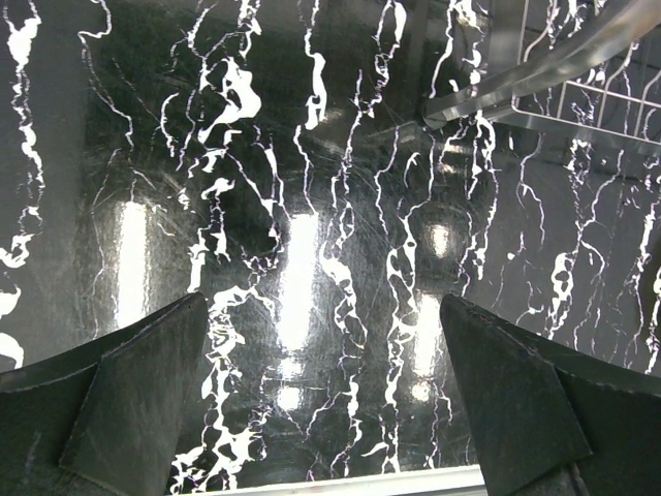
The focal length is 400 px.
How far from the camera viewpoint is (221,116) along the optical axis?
0.268 m

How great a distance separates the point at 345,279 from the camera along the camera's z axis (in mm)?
308

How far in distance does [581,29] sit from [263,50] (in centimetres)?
18.6

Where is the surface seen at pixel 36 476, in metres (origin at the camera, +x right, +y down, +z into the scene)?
(-0.048, 0.037, 0.065)

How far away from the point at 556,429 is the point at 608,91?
38.7 centimetres

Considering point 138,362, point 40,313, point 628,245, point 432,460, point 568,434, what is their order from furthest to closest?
point 628,245 > point 432,460 > point 40,313 > point 138,362 > point 568,434

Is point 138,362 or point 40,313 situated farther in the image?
point 40,313

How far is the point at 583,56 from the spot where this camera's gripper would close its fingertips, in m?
0.158

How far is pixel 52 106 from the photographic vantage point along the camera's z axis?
0.788 feet

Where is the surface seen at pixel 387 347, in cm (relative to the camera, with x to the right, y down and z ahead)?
(4.5, 7.8, 32.6)

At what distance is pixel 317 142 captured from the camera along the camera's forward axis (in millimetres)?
288

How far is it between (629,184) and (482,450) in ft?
1.229

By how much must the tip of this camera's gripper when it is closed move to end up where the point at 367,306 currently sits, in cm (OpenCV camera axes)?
(2.9, 2.3, 16.7)

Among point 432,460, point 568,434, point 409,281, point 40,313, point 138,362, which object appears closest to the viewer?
point 568,434

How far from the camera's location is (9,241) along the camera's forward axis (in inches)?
9.58

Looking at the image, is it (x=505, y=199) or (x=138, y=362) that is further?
(x=505, y=199)

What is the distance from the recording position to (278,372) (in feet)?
0.995

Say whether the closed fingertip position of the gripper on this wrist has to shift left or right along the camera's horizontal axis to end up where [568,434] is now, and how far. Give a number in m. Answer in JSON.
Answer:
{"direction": "right", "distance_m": 0.044}

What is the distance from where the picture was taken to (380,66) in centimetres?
29.3

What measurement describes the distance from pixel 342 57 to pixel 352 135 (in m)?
0.055

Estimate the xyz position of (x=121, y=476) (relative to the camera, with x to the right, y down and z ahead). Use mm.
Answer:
(-46, 49, 87)

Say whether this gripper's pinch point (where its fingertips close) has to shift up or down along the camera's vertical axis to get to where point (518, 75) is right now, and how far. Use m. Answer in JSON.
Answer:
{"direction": "up", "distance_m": 0.111}

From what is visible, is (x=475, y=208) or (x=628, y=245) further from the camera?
(x=628, y=245)

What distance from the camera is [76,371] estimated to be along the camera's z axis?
7.6 centimetres

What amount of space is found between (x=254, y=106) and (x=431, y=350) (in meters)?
0.236

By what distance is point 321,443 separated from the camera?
322 mm

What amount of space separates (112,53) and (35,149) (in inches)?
2.94
